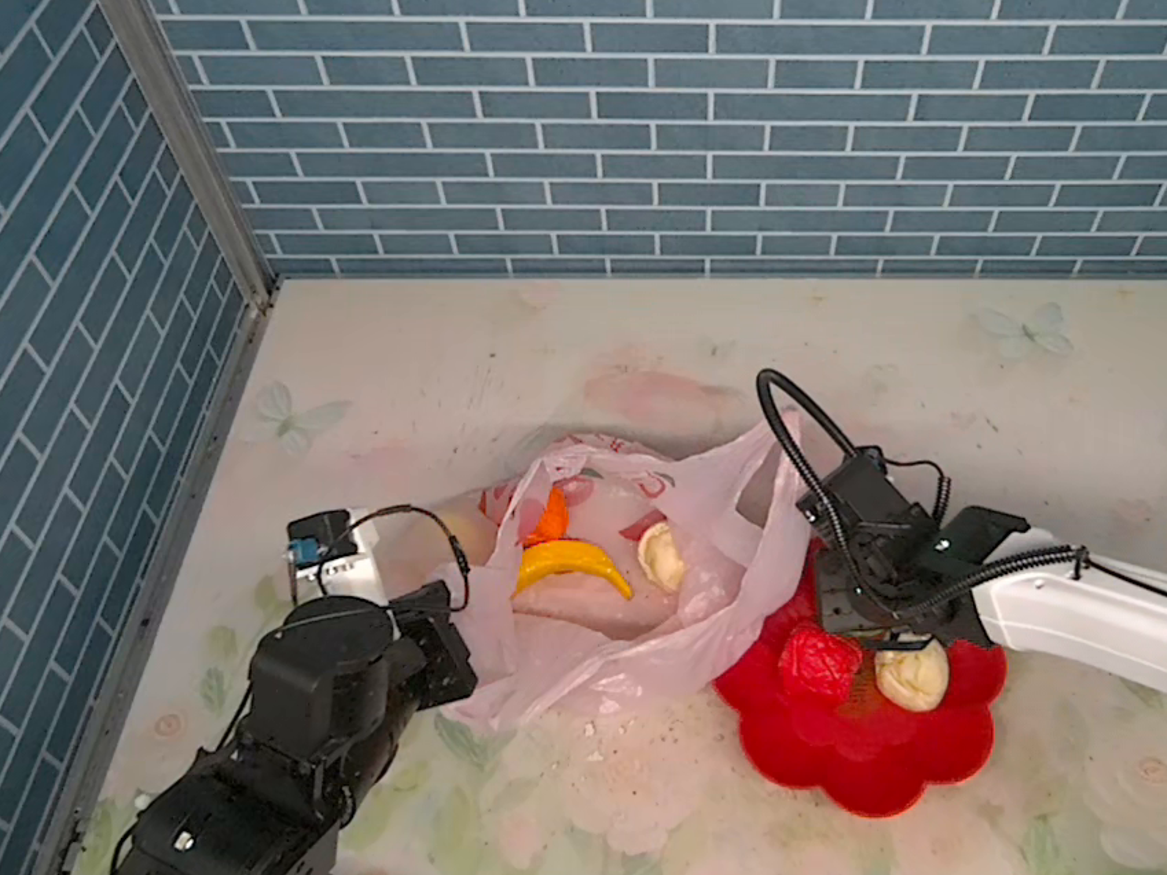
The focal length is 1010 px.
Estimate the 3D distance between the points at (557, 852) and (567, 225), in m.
0.69
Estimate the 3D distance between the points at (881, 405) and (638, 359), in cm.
28.0
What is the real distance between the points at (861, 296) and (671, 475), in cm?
43.0
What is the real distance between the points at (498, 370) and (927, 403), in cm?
48.4
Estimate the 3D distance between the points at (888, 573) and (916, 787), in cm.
23.2
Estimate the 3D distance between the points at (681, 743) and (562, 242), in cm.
61.5
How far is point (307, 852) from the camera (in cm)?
50.6
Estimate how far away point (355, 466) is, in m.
1.06
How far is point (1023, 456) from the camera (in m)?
1.08
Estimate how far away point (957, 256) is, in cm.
125.3
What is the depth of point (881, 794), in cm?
80.4
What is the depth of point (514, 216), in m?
1.21
